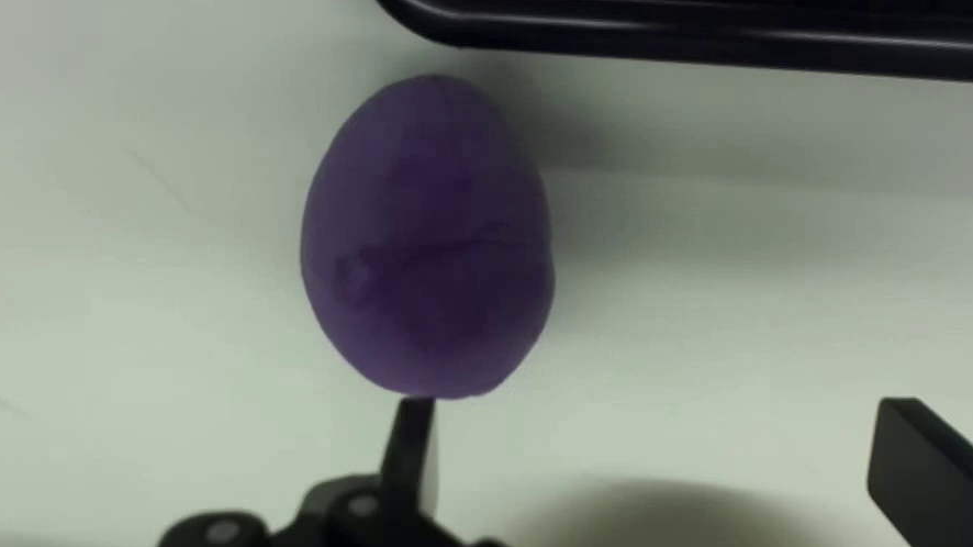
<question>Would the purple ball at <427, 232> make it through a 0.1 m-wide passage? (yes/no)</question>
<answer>Yes.</answer>
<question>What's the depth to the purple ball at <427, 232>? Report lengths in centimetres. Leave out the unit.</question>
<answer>19</answer>
